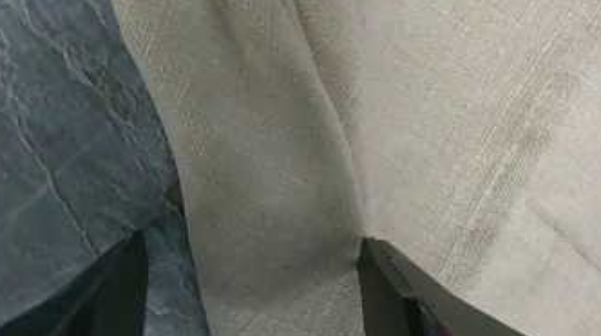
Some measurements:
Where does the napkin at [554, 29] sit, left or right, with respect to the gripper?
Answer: To bring the tool in line with the napkin at [554, 29], nudge it right.
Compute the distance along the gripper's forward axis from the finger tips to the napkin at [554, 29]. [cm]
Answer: The along-axis distance from the fingertips to the napkin at [554, 29] works out to 6.0 centimetres.
